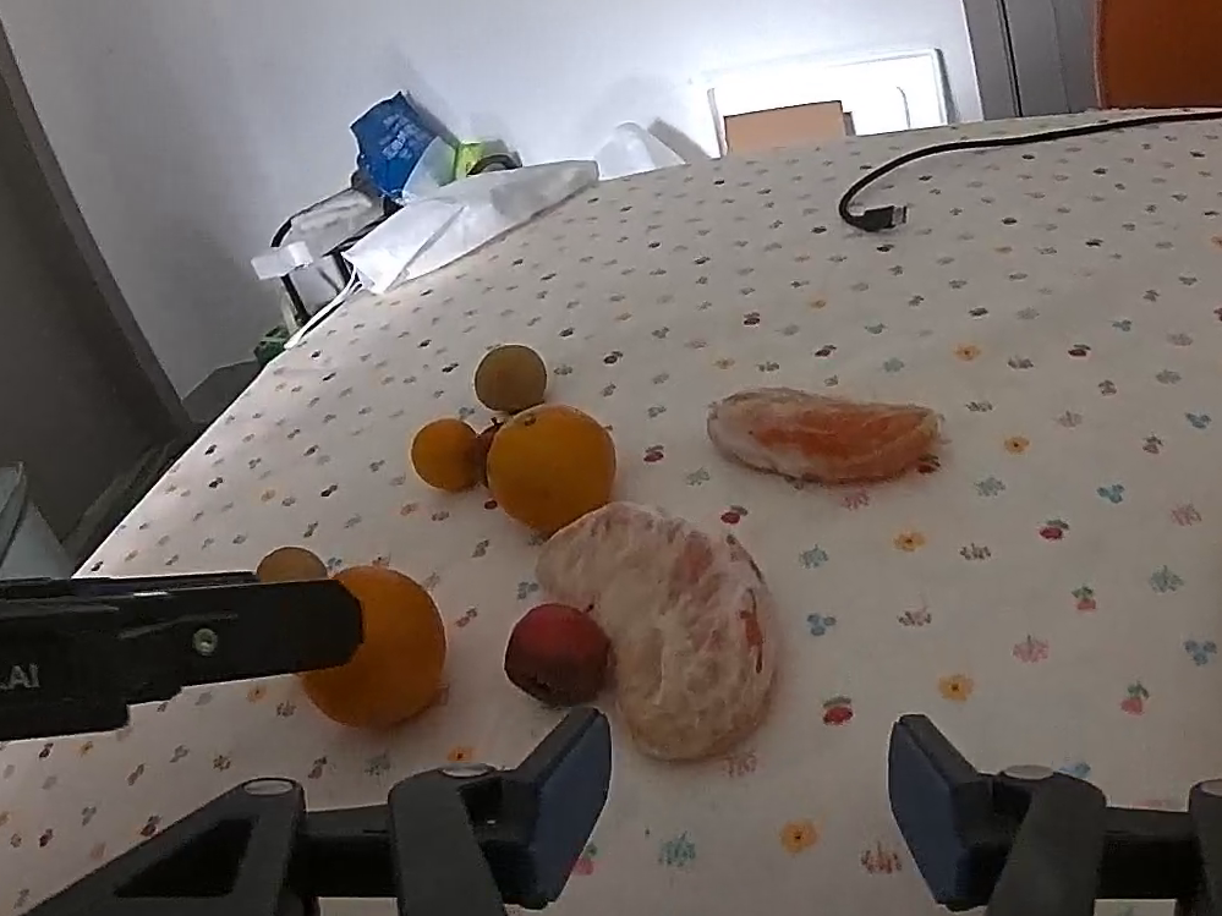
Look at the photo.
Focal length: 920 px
With the small round yellow-green fruit at pixel (513, 379) as the fixed target, is the red fruit at pixel (560, 656) moved down or up in the image?
1: up
2: down
1: up
In camera depth, does carrying the red fruit at pixel (560, 656) to the small round yellow-green fruit at pixel (513, 379) take it farther from the lens or closer to the lens?
1: closer
2: farther
2: farther
I need to know whether the red fruit at pixel (560, 656) is too wide for fingers that open to 0.052 m. Is it?
1: Yes
2: No
2: No
Could you work out how the small yellow fruit at pixel (445, 446) must move to reach the small round yellow-green fruit at pixel (513, 379), in terms of the camera's left/right, up/down and forward/back?
1: 0.015 m to the right; 0.028 m up; 0.034 m forward
2: 0.015 m to the right; 0.028 m down; 0.034 m forward
1: 0.015 m to the right; 0.028 m up; 0.034 m forward
